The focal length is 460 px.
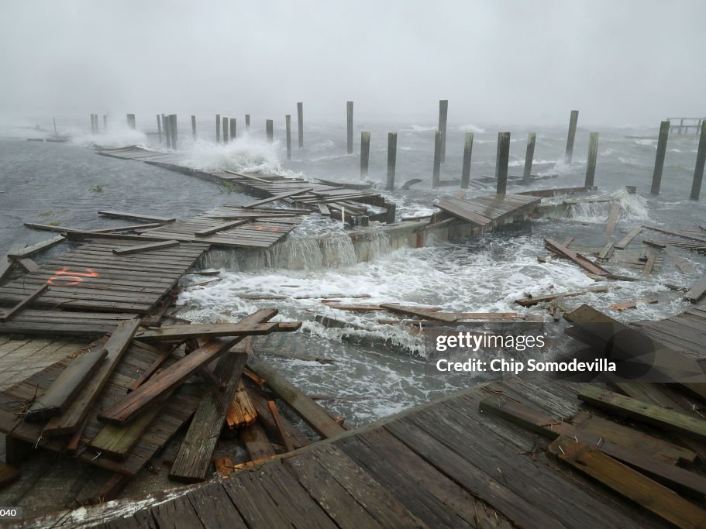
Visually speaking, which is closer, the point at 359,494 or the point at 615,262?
the point at 359,494

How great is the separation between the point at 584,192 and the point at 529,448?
20.8 metres

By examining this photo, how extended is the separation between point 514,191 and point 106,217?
18.3 meters

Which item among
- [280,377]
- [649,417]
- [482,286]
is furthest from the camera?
[482,286]

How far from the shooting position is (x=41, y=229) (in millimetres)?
12315

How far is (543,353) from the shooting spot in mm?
7383

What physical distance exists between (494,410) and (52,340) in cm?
592

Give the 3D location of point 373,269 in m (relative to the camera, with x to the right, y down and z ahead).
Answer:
(0.51, 0.12, 11.80)

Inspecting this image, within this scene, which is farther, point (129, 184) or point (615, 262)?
point (129, 184)

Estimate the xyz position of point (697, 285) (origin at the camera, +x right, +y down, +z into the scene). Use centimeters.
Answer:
(775, 47, 1048)

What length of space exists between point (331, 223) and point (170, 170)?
45.8ft

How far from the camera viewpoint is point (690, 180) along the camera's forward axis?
28804 mm

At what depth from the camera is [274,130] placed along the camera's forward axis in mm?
61309

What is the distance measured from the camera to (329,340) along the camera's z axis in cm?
755

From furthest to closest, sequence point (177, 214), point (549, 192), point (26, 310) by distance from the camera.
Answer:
point (549, 192), point (177, 214), point (26, 310)

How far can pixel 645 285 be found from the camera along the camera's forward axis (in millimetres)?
10823

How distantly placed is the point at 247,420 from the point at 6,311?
4.91 meters

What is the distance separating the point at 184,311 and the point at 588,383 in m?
6.46

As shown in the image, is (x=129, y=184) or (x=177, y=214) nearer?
(x=177, y=214)

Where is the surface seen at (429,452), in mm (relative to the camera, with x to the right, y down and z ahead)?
(554, 1361, 3337)

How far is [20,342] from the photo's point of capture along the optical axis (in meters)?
6.23

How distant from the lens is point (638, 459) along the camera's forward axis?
10.3 feet

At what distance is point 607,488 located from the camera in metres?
2.98
